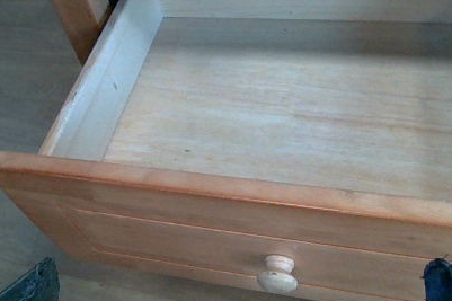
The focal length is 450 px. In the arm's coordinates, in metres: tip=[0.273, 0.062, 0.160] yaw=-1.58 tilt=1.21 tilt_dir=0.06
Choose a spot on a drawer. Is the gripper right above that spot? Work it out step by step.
Drawer: pixel (207, 232)
Where the gripper would land: below the picture
Error right in the picture ~ -0.026 m
Error up in the picture ~ 0.099 m
Picture right, in the arm's axes = (cos(yaw), sin(yaw)) = (cos(-1.58), sin(-1.58)) = (-0.009, -1.000)
Picture up, in the arm's axes = (-sin(yaw), cos(yaw)) = (1.000, -0.009)
Move = error right * picture right + error up * picture up = -0.026 * (-0.009, -1.000) + 0.099 * (1.000, -0.009) = (0.099, 0.025) m
Target = tip + move = (0.273, 0.062) + (0.099, 0.025) = (0.372, 0.087) m
Length of the move = sqrt(0.099**2 + 0.025**2) = 0.102 m
Lined up (within 0.02 m)? 0.102 >= 0.02, so no
